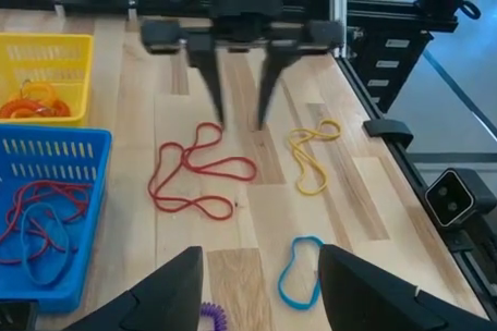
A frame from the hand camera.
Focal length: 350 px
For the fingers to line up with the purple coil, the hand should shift 2.7 centimetres to the left.
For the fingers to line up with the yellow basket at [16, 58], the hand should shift 25.6 centimetres to the left.
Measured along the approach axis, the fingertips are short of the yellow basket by 32.9 centimetres.
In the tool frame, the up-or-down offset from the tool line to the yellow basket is 7.1 centimetres up.
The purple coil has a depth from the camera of 26.4 centimetres.
